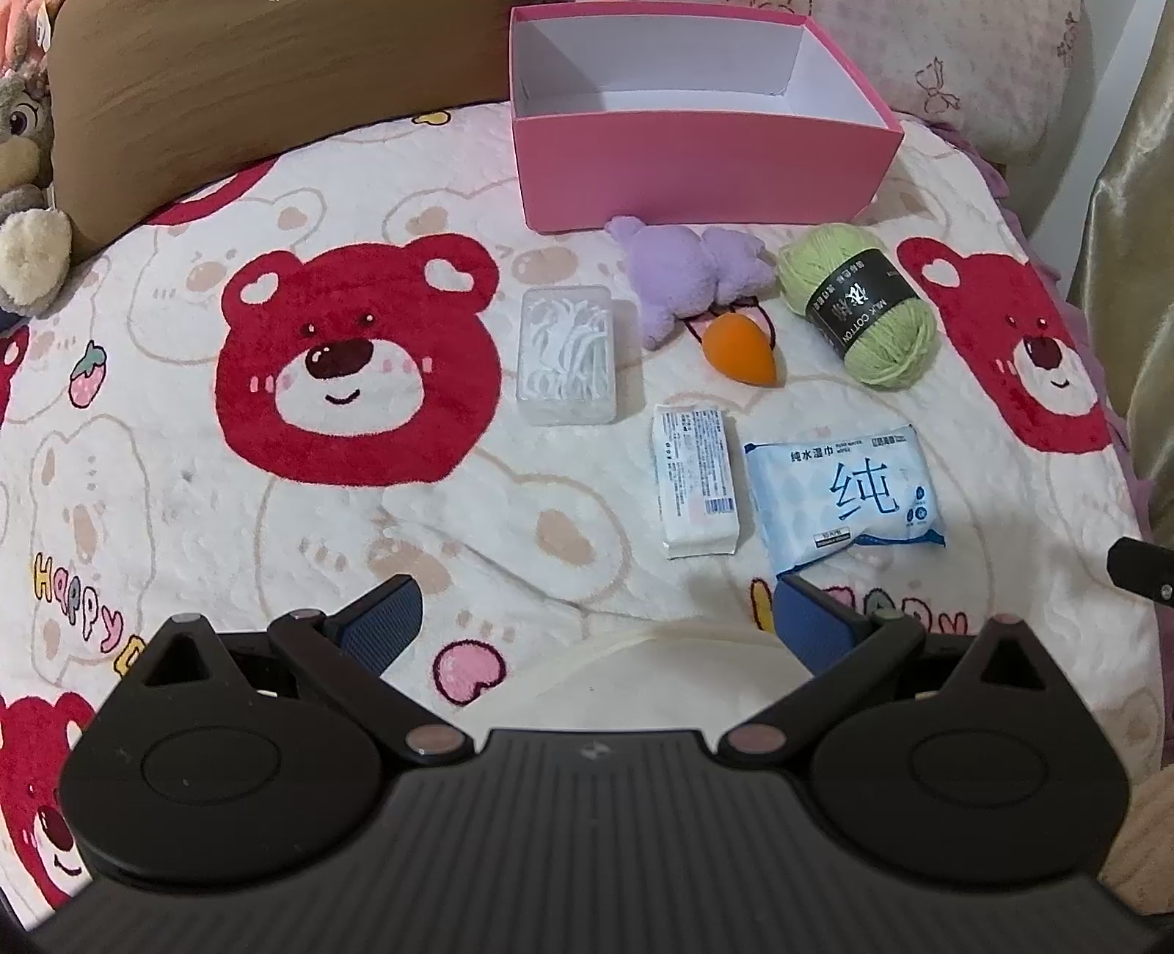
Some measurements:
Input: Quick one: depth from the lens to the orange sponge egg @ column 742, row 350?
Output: Roughly 33.3 centimetres from the viewpoint.
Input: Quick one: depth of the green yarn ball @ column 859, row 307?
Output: Roughly 31.3 centimetres from the viewpoint.
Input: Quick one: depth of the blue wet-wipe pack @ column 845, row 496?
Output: Roughly 30.3 centimetres from the viewpoint.
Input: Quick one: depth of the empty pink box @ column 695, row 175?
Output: Roughly 35.1 centimetres from the viewpoint.
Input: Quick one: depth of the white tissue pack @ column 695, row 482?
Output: Roughly 30.9 centimetres from the viewpoint.
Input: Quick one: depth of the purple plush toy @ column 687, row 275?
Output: Roughly 35.0 centimetres from the viewpoint.
